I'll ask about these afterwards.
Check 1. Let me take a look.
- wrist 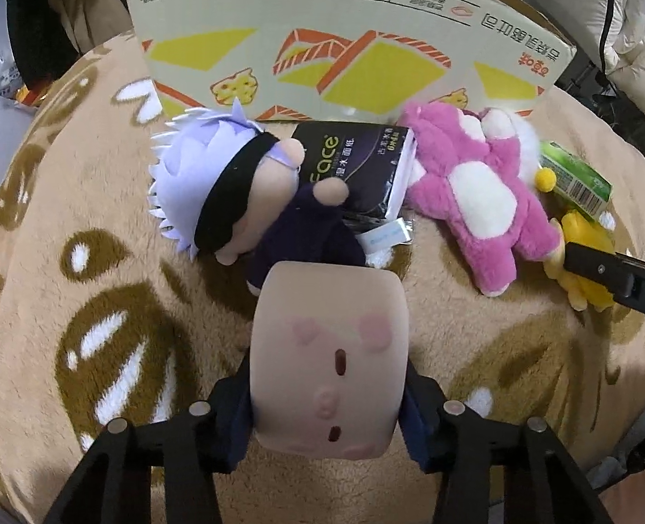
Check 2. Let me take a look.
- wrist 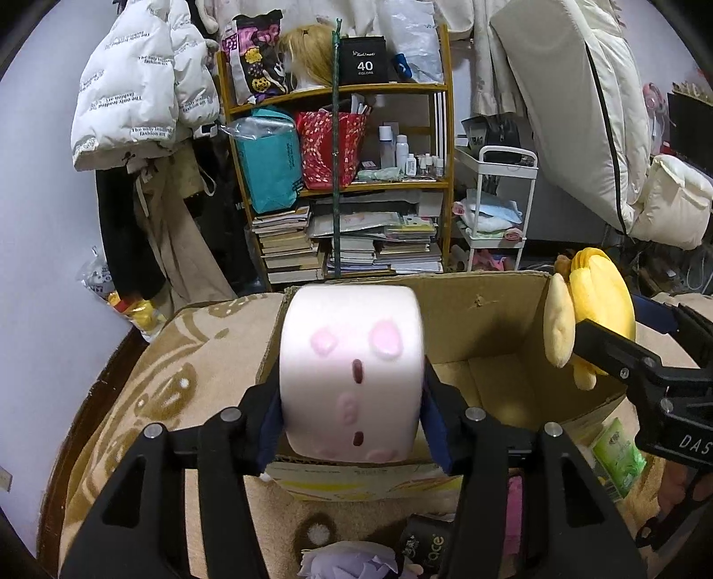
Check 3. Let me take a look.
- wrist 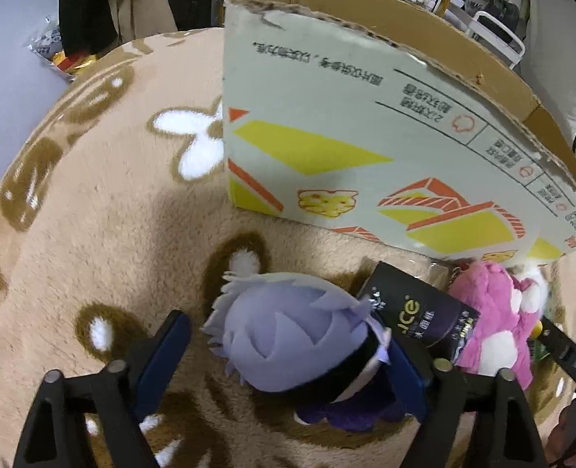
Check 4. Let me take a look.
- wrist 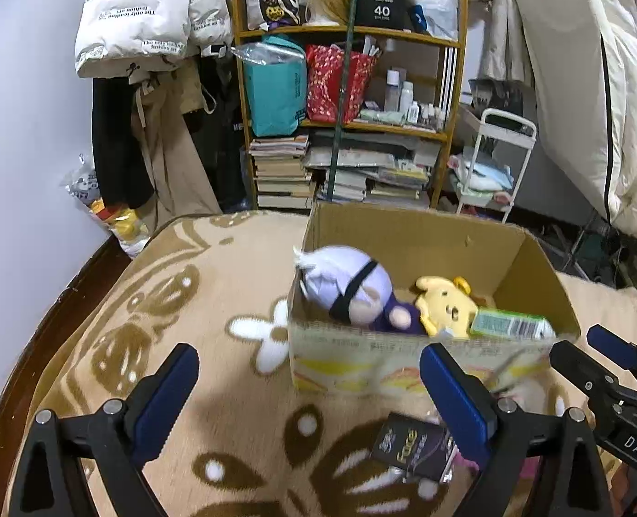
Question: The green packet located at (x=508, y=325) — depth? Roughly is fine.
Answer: 20 centimeters

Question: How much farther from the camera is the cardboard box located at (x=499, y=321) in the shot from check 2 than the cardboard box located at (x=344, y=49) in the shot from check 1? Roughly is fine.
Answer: 12 centimeters

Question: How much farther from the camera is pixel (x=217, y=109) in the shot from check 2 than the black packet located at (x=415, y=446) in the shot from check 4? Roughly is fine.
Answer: 43 centimeters

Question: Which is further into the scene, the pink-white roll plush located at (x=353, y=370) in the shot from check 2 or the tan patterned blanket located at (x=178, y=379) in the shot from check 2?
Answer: The tan patterned blanket

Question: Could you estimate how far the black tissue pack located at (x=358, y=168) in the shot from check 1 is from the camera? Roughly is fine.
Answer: 13 centimeters

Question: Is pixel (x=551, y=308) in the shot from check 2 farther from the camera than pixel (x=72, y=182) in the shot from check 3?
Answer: No

